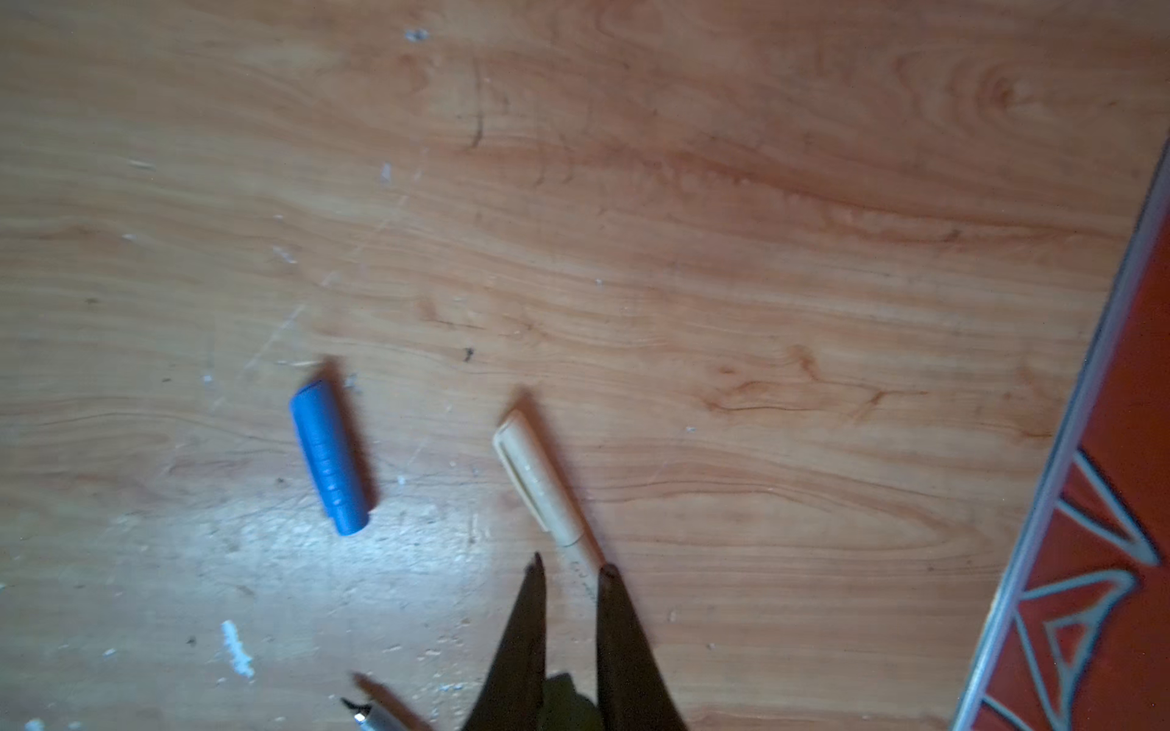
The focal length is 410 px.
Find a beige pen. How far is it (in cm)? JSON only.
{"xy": [545, 488], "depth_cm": 16.7}
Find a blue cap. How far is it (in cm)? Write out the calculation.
Pixel: (328, 455)
Opposite edges: (307, 385), (352, 533)
Apparent size = √((352 - 307)² + (533 - 385)²) = 155 px
Real size ≈ 5.8 cm
Depth = focal length × real size / apparent size = 410 × 5.8 / 155 = 15.3 cm
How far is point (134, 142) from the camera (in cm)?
13.9
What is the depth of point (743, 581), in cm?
20.0
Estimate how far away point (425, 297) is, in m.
0.158
